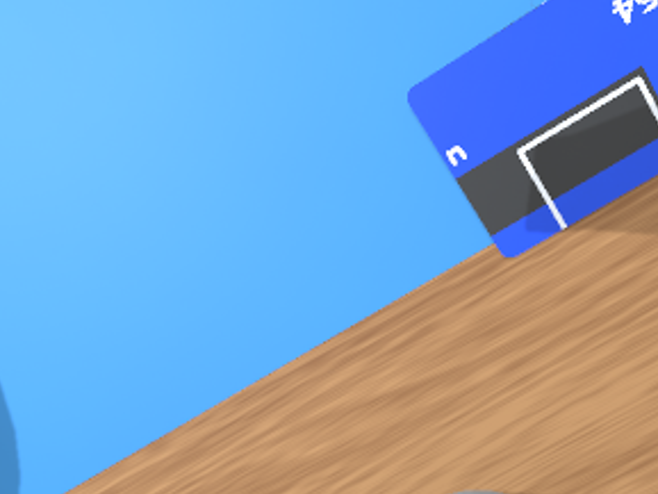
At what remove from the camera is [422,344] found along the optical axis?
0.814 feet

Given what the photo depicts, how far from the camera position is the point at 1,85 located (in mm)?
227

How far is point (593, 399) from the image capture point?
253mm

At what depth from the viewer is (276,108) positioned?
8.97 inches

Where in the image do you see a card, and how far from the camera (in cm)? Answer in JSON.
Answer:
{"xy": [609, 80], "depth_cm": 22.3}

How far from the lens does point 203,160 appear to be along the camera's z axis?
233mm

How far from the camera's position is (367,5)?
0.219m

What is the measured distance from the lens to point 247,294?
0.245m
